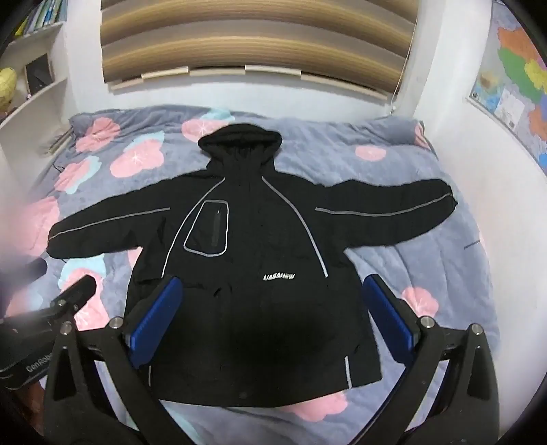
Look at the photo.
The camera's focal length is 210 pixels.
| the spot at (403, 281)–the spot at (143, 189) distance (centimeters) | 78.1 |
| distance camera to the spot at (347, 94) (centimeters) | 81.9 |
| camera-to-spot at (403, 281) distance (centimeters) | 45.6 |
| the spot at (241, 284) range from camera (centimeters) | 43.0 |
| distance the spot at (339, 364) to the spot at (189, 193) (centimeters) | 56.6 |
